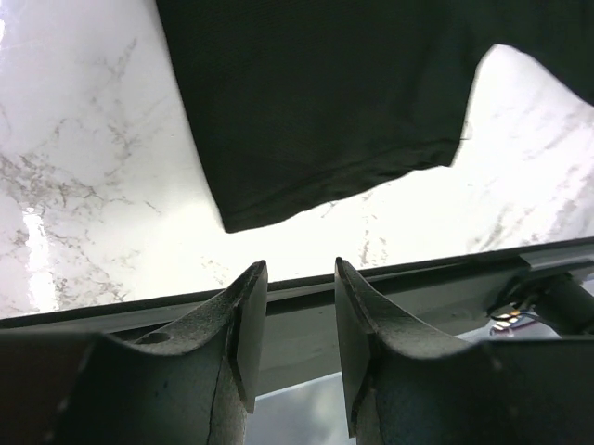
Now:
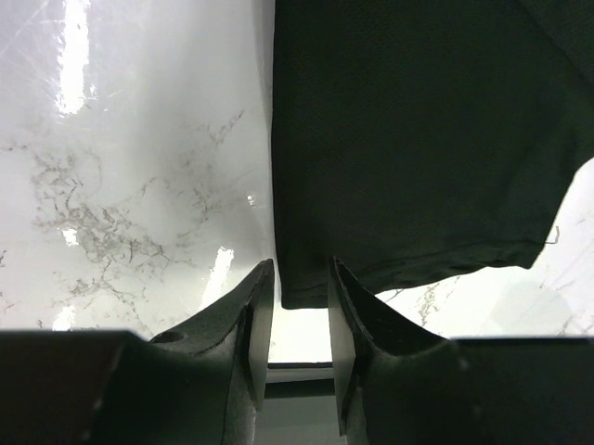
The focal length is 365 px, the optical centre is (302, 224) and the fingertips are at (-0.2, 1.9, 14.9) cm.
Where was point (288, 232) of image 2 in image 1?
[212, 157]
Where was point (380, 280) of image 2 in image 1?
[312, 194]
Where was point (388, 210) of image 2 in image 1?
[305, 125]
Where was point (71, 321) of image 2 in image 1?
[22, 272]
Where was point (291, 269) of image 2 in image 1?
[224, 194]
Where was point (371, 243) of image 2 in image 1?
[296, 159]
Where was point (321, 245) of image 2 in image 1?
[247, 166]
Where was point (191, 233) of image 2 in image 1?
[118, 170]
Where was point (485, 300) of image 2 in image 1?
[420, 203]
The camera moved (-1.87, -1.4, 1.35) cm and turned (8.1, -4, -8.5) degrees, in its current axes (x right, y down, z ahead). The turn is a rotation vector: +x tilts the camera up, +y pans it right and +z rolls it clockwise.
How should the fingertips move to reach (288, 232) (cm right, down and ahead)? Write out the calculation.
In image 1: (212, 157)
Lens distortion: small
With the camera's turn undone = (212, 157) rotated by (-8.1, 4, 8.5) degrees = (247, 199)
Disparity in x = 247 - 288 = -41 px
Pixels from centre = 247 - 302 = -55 px
Depth = (focal length · move right - pixels from centre · move ahead) / disparity = (365 · (-1.87) - (-55) · 1.35) / (-41) = (-682.55 - (-74.25)) / (-41) = -608.3 / (-41) = 14.8 cm
Right of the camera = (x - centre x) · depth / focal length = (288 - 302) · 14.8 / 365 = -0.6 cm
Down from the camera = (y - centre y) · depth / focal length = (232 - 224) · 14.8 / 365 = 0.3 cm
Offset = (right, down, depth) - fingertips = (-0.6, 0.3, 14.8) - (-0.2, 1.9, 14.9) = (-0.4, -1.6, -0.1) cm
Between the fingers? maybe
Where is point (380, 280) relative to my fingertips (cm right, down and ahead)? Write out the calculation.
In image 1: (312, 194)
Lens distortion: small
With the camera's turn undone = (312, 194) rotated by (-8.1, 4, 8.5) degrees = (338, 249)
Disparity in x = 338 - 380 = -42 px
Pixels from centre = 338 - 302 = 36 px
Depth = (focal length · move right - pixels from centre · move ahead) / disparity = (365 · (-1.87) - 36 · 1.35) / (-42) = (-682.55 - 48.6) / (-42) = -731.15 / (-42) = 17.4 cm
Right of the camera = (x - centre x) · depth / focal length = (380 - 302) · 17.4 / 365 = 3.7 cm
Down from the camera = (y - centre y) · depth / focal length = (280 - 224) · 17.4 / 365 = 2.7 cm
Offset = (right, down, depth) - fingertips = (3.7, 2.7, 17.4) - (-0.2, 1.9, 14.9) = (3.9, 0.8, 2.5) cm
Between the fingers? no
